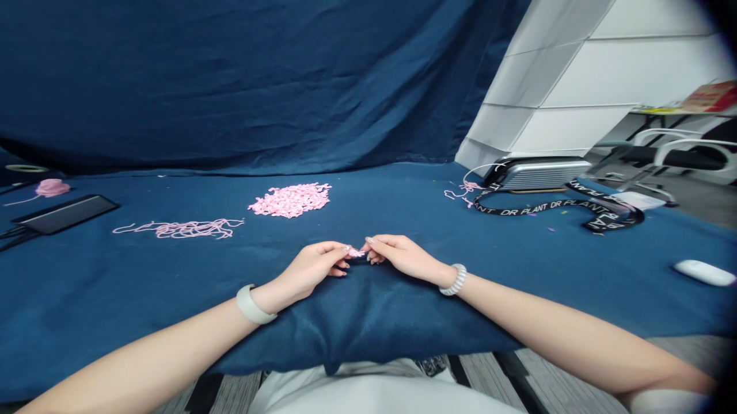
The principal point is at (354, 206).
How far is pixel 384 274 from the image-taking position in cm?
28.9

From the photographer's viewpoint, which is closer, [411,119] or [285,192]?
[285,192]

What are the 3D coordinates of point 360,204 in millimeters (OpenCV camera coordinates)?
(16, -7, 474)

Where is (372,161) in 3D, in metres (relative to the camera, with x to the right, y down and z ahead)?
(0.068, -0.220, 0.674)

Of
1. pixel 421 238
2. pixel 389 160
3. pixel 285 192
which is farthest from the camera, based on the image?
pixel 389 160

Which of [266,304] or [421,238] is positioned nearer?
[266,304]

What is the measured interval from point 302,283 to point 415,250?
159mm

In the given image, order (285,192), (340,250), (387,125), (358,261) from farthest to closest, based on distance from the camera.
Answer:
(387,125) > (285,192) > (358,261) > (340,250)

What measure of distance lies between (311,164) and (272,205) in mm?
271

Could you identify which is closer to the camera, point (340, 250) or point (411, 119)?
point (340, 250)

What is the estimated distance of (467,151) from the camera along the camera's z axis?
2.158 feet

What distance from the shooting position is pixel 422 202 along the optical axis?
1.573 feet

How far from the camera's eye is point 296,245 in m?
0.352

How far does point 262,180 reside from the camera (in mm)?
626

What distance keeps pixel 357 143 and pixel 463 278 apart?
0.557 metres

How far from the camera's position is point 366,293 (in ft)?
0.859

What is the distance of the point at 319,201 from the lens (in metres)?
0.478

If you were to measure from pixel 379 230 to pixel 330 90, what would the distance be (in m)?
0.522

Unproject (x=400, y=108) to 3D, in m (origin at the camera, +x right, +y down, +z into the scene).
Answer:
(0.137, -0.379, 0.529)

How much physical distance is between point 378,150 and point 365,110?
160mm

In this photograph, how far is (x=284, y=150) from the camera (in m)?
0.626

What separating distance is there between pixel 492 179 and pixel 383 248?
44.4cm

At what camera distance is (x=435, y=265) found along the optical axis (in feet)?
0.800
